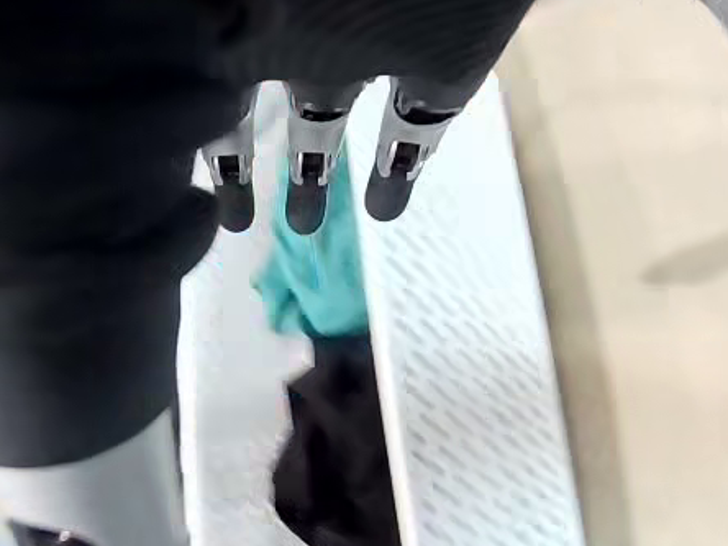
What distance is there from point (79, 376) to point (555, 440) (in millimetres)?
253

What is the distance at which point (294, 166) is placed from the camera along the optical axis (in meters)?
0.15

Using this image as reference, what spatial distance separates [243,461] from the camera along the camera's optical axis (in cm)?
35.7

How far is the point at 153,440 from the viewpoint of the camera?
6.6 cm

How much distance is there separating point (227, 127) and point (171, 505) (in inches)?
2.33

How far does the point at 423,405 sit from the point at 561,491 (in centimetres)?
8.8

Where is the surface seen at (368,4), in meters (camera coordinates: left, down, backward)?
(0.000, -0.034, -0.064)

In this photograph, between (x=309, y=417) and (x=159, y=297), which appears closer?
(x=159, y=297)

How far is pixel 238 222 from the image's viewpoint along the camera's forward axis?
15.5 centimetres

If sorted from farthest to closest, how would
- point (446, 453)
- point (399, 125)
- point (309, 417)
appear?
point (309, 417) > point (446, 453) > point (399, 125)

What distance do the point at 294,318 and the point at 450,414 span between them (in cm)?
17.0

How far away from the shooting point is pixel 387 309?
9.04 inches

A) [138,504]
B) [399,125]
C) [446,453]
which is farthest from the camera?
[446,453]

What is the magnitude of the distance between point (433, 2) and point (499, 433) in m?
0.22

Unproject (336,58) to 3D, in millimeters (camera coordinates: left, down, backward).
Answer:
(4, -31, -71)

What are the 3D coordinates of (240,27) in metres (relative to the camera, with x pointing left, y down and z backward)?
(0.014, -0.028, -0.056)

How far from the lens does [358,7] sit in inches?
2.51

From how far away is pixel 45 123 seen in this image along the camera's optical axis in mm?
41

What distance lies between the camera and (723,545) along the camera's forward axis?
25.3 cm

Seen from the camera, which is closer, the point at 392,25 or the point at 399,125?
the point at 392,25

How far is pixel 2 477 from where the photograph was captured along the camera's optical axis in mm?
57

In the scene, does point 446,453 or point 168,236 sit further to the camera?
point 446,453

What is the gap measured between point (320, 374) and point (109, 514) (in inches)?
10.90
